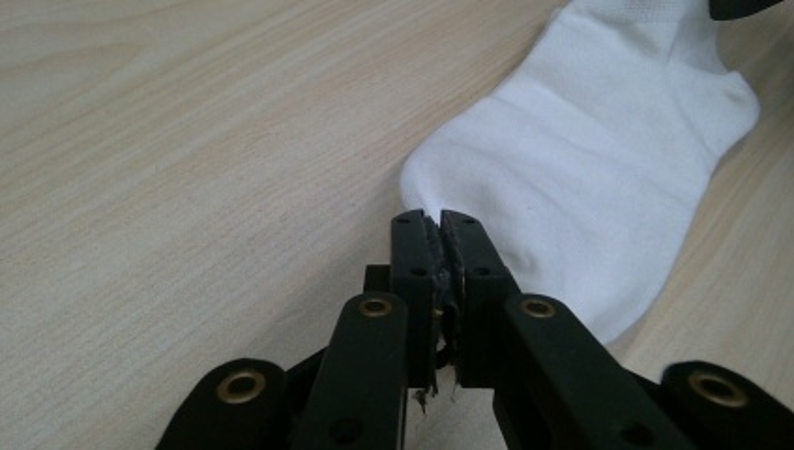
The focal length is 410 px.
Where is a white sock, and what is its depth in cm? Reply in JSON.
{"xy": [577, 158], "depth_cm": 14.4}
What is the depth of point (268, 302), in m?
0.113
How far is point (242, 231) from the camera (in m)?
0.121
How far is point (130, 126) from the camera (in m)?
0.131
